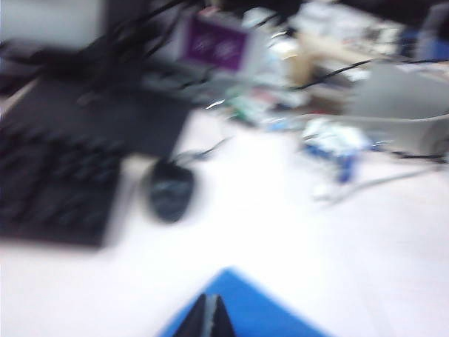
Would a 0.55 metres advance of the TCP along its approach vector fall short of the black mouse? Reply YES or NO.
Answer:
NO.
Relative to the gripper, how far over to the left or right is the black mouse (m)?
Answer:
0.075 metres to the left, more or less.
